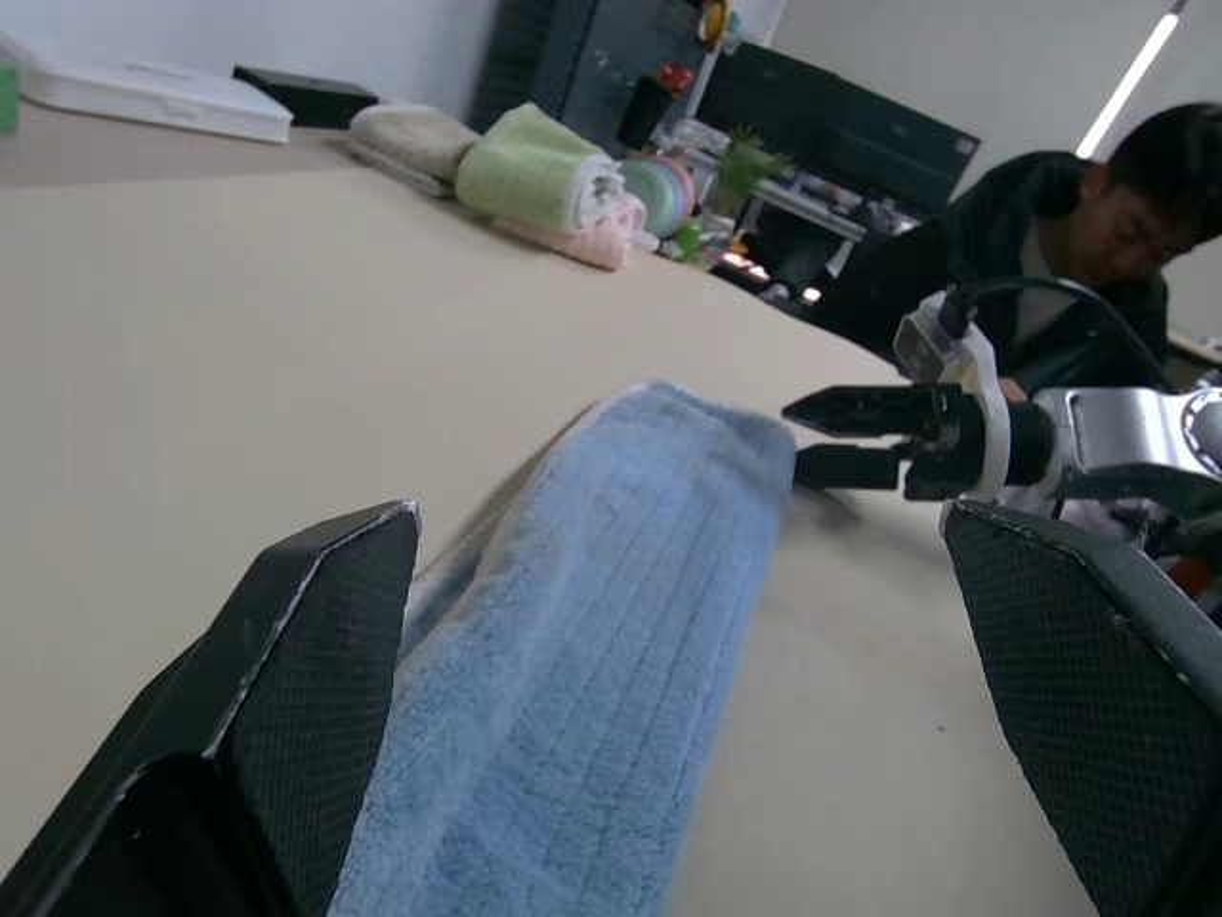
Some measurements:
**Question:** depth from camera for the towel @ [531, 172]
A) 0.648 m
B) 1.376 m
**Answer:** A

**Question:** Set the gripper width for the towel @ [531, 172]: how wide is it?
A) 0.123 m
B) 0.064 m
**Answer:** A

